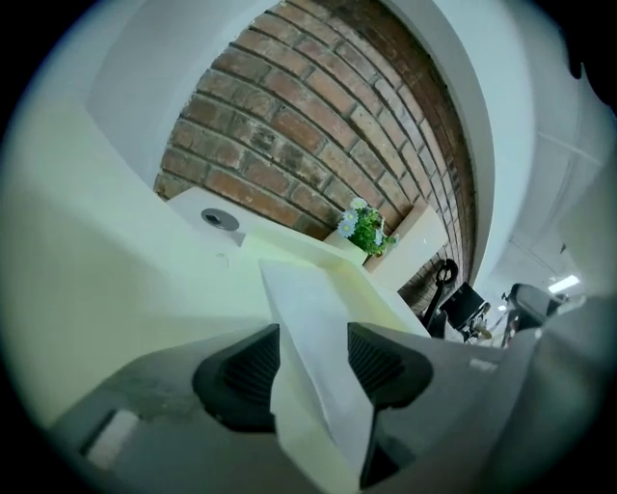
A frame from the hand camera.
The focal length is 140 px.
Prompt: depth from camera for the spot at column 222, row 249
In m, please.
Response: 0.168

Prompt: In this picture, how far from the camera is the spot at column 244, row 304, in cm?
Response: 12.9

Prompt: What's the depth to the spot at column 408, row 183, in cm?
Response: 38.9

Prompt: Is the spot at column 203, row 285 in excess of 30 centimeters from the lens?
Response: No

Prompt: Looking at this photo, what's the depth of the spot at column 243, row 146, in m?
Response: 0.235

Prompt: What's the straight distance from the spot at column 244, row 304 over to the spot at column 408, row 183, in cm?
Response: 52.3

